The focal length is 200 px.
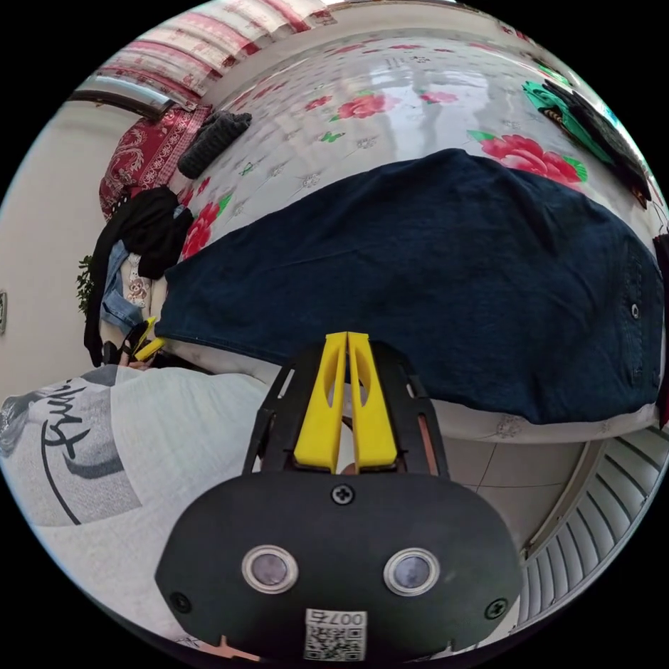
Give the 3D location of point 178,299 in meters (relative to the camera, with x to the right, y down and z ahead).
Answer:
(-0.427, -0.098, 0.454)

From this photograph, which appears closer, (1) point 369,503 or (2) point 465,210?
(1) point 369,503

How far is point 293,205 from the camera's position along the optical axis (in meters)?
0.297

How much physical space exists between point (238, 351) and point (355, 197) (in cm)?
29.4

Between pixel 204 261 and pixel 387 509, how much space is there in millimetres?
539

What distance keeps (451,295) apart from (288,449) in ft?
0.656

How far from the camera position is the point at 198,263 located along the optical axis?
0.422 meters

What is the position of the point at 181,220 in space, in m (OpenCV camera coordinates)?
(-0.538, -0.405, 0.525)

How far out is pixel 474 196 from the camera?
0.173m

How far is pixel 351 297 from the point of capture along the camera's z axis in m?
0.237

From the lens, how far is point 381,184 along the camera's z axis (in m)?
0.225

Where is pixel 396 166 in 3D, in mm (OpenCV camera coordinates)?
(84, -232, 214)

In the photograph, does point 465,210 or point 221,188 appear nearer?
point 465,210

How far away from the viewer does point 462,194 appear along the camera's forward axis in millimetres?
181

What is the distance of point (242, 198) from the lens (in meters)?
0.404

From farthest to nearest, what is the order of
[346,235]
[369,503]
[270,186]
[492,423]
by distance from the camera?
[270,186]
[346,235]
[492,423]
[369,503]

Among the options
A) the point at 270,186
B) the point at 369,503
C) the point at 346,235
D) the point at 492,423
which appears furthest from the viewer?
the point at 270,186

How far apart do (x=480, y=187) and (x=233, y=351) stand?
0.434 metres

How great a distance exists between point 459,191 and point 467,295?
13.8cm

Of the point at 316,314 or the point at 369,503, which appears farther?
the point at 316,314

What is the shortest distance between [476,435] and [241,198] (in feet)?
2.096

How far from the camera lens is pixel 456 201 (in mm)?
185

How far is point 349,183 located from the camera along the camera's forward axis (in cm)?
24.9
